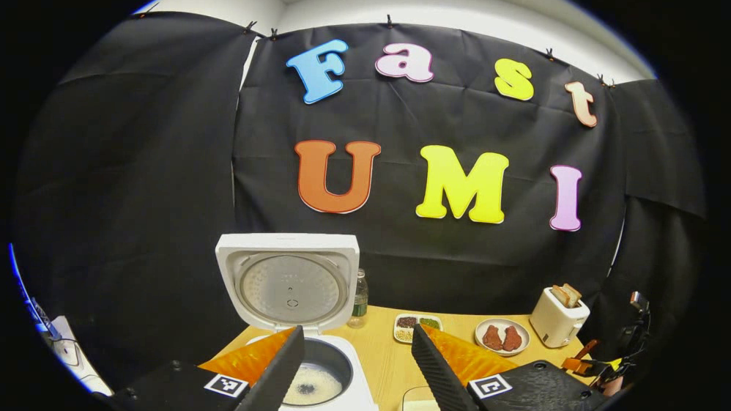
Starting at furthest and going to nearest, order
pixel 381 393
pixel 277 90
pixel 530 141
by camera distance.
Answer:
pixel 277 90
pixel 530 141
pixel 381 393

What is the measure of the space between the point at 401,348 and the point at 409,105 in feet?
2.831

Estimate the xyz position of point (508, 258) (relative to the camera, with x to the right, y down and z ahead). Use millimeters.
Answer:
(533, 209, 730)

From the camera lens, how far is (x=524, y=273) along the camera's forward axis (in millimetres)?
713

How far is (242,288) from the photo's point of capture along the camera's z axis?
329mm

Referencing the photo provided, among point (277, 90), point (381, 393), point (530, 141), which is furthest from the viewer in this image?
point (277, 90)

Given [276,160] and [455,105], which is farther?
[276,160]

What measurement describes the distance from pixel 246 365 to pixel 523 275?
3.114ft

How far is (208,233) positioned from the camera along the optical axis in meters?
0.716

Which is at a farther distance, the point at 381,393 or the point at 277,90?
the point at 277,90

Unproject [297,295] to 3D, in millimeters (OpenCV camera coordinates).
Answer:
(-118, 173, 362)

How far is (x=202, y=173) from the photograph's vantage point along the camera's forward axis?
2.233 feet

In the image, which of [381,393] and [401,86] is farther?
[401,86]

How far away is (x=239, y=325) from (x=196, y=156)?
82.1cm

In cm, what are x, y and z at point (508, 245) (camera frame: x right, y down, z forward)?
(52.6, 15.5, 73.0)

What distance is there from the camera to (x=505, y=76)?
2.120ft

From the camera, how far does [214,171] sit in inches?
28.51

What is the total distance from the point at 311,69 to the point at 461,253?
0.976 m

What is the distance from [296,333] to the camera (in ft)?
0.402

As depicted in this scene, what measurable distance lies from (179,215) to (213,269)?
27.9 cm

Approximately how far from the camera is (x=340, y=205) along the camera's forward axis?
0.827 meters

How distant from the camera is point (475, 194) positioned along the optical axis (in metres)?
0.750

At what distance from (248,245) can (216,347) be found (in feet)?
2.831
